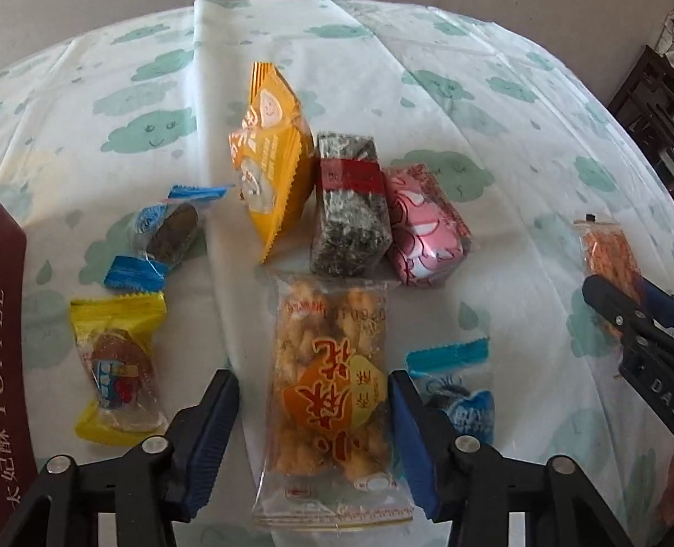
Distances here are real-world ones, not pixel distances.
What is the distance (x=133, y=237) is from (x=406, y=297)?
0.12 meters

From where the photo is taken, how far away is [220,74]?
0.21 meters

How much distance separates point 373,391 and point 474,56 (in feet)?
1.25

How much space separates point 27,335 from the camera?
0.11m

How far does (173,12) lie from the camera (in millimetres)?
297

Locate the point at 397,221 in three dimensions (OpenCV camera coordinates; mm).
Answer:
(24, -21, 136)

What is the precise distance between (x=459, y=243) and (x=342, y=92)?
157 millimetres

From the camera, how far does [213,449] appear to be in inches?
3.06

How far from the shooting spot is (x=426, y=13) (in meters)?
0.38

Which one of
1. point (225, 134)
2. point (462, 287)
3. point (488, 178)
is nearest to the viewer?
point (462, 287)

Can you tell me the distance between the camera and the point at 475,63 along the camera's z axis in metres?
0.30

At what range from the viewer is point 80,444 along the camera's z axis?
0.318 ft

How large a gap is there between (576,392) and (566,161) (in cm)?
20.2

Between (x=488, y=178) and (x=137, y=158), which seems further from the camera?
(x=488, y=178)

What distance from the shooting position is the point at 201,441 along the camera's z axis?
73 mm

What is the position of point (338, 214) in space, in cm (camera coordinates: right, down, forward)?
(0.1, -2.1, 12.2)

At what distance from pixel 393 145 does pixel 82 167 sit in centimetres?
19.4

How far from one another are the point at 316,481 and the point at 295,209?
0.10 meters

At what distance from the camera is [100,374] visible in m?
0.09

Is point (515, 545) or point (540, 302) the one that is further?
point (540, 302)

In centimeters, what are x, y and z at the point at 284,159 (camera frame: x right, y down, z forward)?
(-1.7, -3.7, 10.7)

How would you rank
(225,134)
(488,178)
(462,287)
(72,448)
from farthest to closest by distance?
(488,178) → (225,134) → (462,287) → (72,448)
